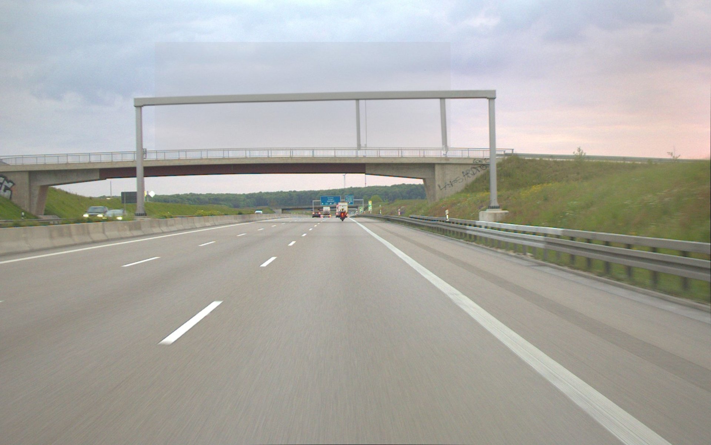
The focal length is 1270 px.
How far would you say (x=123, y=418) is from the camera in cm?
912

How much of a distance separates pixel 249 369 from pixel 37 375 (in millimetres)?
1928

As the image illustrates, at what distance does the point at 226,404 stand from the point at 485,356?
12.6 ft

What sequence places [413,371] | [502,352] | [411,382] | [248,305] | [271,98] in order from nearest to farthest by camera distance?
1. [411,382]
2. [413,371]
3. [502,352]
4. [248,305]
5. [271,98]

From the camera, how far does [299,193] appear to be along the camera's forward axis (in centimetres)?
7361

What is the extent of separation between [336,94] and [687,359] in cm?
6132

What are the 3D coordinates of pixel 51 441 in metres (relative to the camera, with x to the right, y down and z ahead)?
(-1.98, 1.46, 8.35)

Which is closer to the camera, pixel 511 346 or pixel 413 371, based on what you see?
pixel 413 371

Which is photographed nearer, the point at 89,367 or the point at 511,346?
the point at 89,367

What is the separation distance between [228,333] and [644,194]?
31.7 metres

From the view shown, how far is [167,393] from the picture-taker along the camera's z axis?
33.8ft

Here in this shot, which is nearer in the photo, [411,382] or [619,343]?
[411,382]

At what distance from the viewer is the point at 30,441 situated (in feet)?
27.5

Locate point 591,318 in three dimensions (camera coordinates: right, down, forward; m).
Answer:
(3.29, 1.37, 17.44)

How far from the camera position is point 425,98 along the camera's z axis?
240 feet

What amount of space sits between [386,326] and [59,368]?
5175mm

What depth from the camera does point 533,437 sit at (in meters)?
8.42

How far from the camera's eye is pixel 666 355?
1322 centimetres

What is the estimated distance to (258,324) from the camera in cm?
1640

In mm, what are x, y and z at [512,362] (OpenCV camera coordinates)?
(1583, 1422, 12609)

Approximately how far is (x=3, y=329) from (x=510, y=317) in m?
6.73

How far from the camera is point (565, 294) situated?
2187 cm

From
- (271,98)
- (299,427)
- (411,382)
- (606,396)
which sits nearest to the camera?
(299,427)
